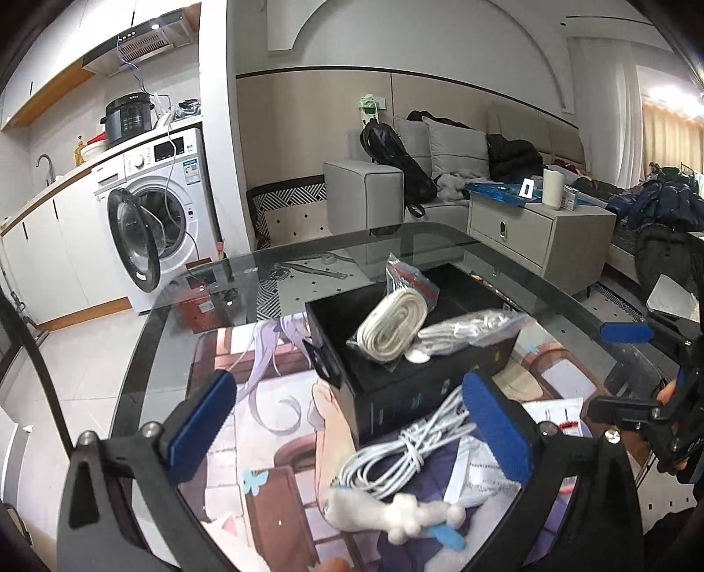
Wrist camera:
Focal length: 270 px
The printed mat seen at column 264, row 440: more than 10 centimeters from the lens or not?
Yes.
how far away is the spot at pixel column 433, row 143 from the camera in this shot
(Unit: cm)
Roughly 138.7 centimeters.
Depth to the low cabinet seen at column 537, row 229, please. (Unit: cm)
Roughly 71.0 centimeters.
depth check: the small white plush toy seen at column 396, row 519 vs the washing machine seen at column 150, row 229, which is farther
The washing machine.
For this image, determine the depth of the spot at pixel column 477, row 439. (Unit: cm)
Roughly 18.5 centimeters.
